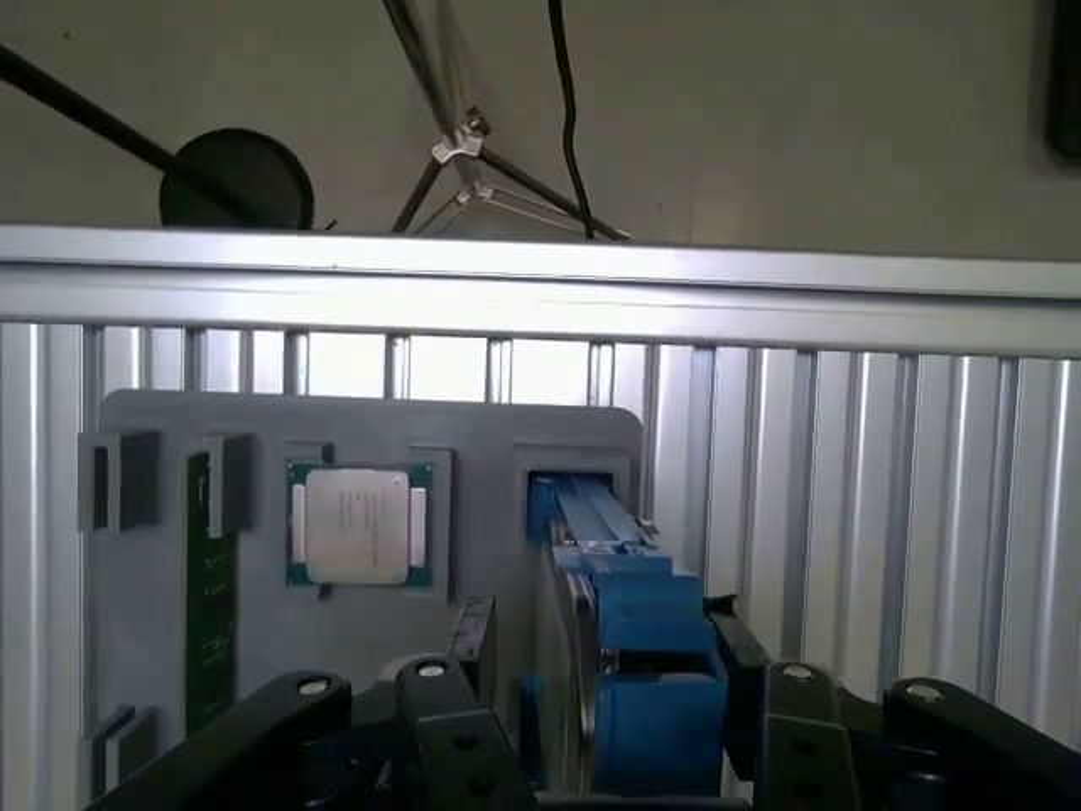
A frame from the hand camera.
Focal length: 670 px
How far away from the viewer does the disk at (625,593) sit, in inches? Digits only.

4.7

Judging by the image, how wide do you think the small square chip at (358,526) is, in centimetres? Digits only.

5.0

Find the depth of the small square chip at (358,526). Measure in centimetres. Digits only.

23.9

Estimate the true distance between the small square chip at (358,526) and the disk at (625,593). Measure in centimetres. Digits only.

14.5

